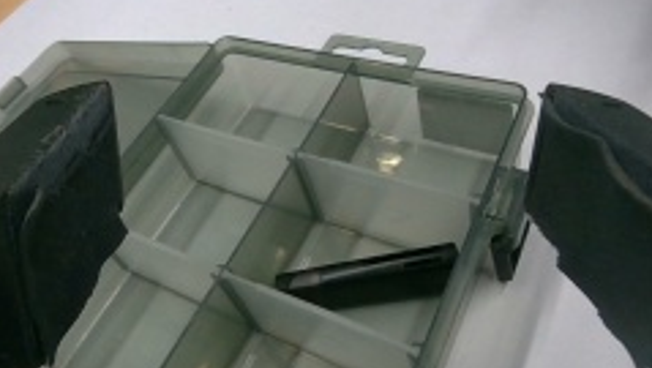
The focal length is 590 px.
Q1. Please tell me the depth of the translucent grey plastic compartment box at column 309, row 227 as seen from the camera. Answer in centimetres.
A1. 22.8

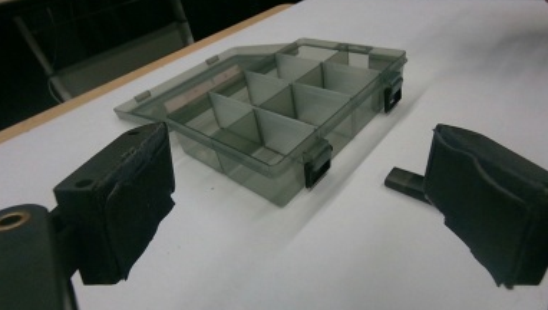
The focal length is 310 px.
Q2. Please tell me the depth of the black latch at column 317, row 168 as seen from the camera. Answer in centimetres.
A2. 21.8

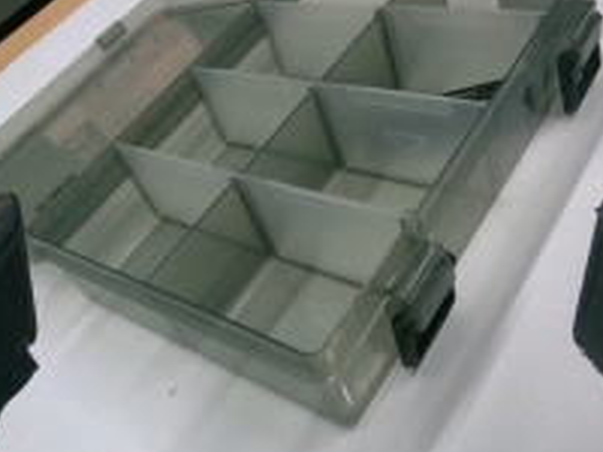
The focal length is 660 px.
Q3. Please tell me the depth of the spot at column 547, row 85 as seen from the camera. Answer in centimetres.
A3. 23.5

